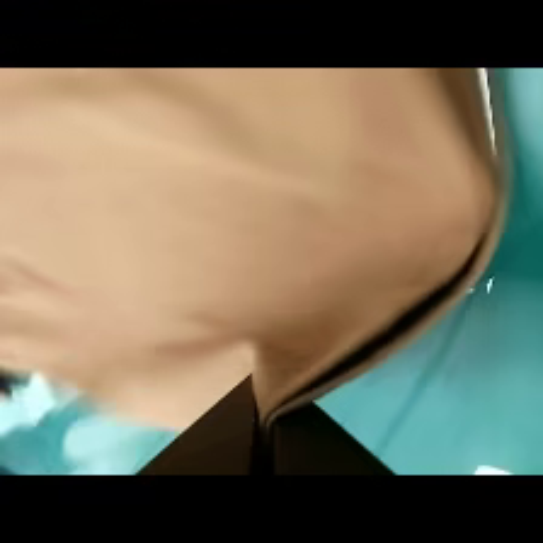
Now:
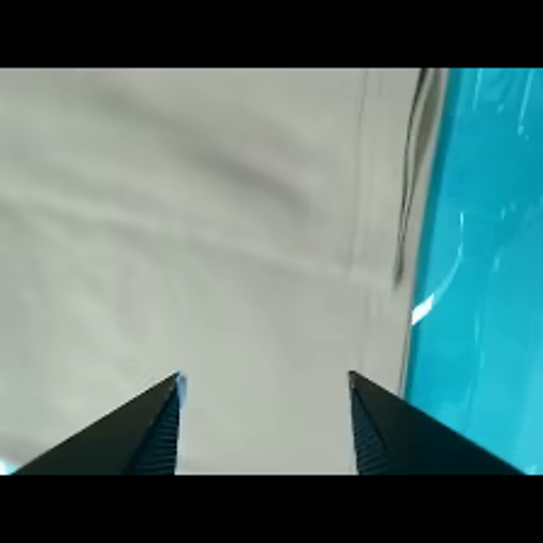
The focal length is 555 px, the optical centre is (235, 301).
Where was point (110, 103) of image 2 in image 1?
out of view
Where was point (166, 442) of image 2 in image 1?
on the gripper
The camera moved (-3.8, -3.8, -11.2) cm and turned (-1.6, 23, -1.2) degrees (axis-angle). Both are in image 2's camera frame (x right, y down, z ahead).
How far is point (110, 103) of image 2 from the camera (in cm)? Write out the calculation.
Match in image 1: out of view, so can't triangulate
Estimated depth ≈ 27.4 cm
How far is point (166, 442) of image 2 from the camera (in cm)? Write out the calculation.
Match in image 1: it moves with the camera, so can't triangulate
Estimated depth ≈ 14.5 cm
